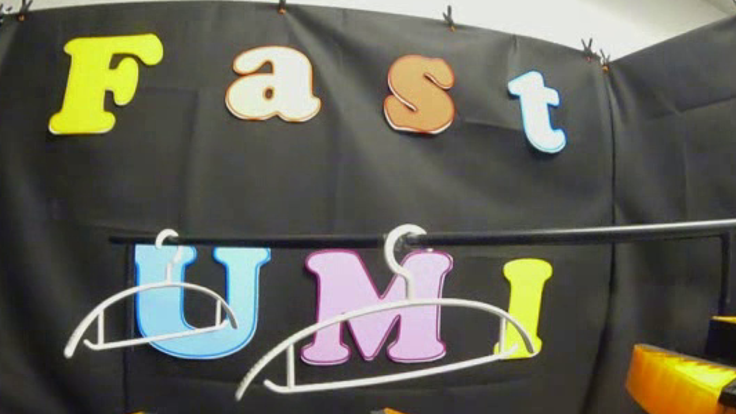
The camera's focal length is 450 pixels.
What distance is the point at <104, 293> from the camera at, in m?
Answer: 0.853 m
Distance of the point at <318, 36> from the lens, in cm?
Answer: 114.5 cm
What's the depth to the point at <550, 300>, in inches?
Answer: 44.7 in
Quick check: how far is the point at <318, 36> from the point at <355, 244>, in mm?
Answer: 873 mm
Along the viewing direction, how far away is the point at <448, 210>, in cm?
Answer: 111.0 cm
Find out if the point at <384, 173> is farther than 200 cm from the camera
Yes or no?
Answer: no
